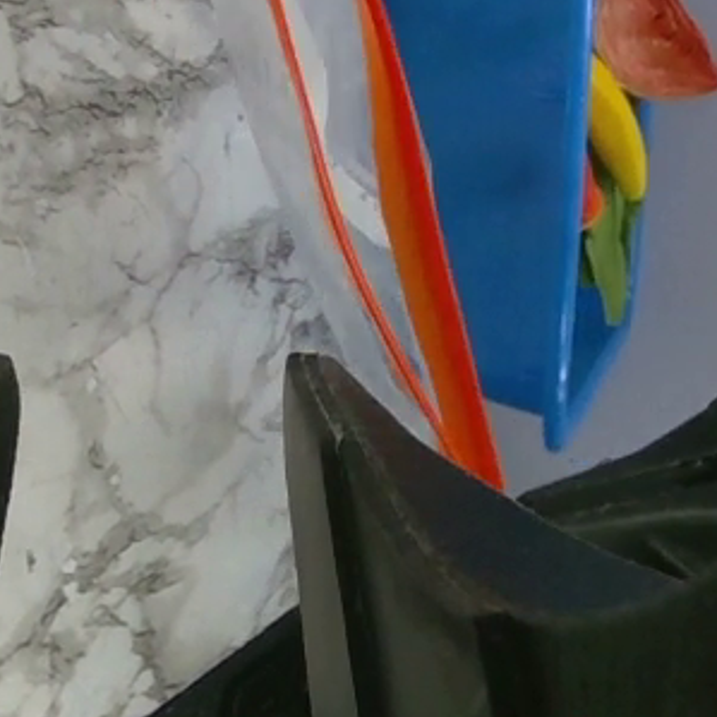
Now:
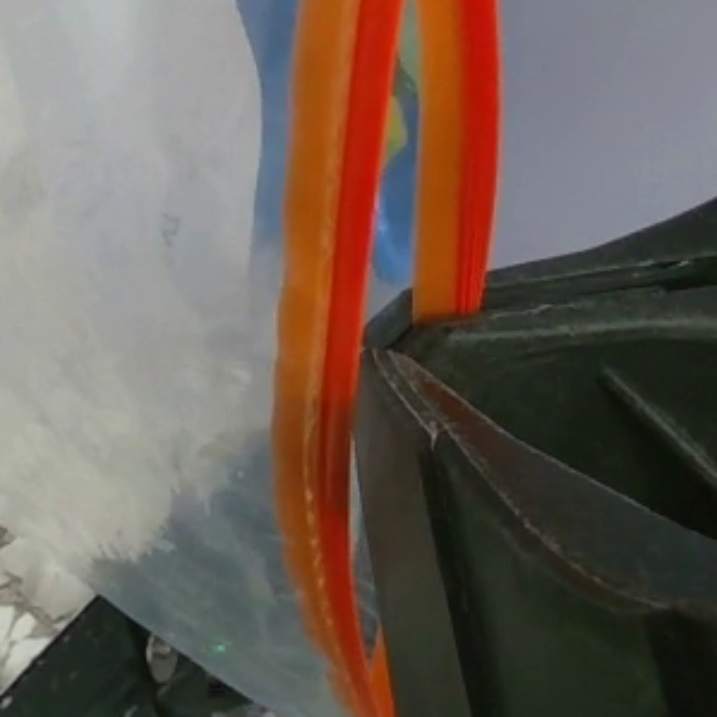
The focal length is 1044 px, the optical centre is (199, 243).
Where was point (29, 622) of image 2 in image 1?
[149, 679]
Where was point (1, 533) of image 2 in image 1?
[154, 579]
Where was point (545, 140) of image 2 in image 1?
[689, 361]
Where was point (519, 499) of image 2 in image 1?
on the gripper
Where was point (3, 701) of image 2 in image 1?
out of view
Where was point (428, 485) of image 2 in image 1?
on the gripper
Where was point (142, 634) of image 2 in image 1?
out of view
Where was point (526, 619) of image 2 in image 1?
on the gripper
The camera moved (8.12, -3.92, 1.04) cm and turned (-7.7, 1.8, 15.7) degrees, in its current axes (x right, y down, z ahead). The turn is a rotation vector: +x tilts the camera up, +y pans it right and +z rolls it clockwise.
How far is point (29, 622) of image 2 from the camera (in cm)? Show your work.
In image 1: (149, 679)
Lens distortion: small
Corrected for the turn = (149, 679) rotated by (7.7, -1.8, -15.7) degrees = (215, 526)
Disparity in x = 215 - 29 = 186 px
Pixels from centre = 215 - 199 = 16 px
Depth = (focal length × move right - pixels from centre × move ahead) / disparity = (1044 × 8.12 - 16 × 1.04) / 186 = (8477.28 - 16.64) / 186 = 8460.64 / 186 = 45.5 cm
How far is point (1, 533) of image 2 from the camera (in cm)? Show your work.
In image 1: (154, 579)
Lens distortion: small
Corrected for the turn = (154, 579) rotated by (7.7, -1.8, -15.7) degrees = (194, 436)
Disparity in x = 194 - 1 = 193 px
Pixels from centre = 194 - 199 = -5 px
Depth = (focal length × move right - pixels from centre × move ahead) / disparity = (1044 × 8.12 - (-5) × 1.04) / 193 = (8477.28 - (-5.2)) / 193 = 8482.48 / 193 = 44.0 cm
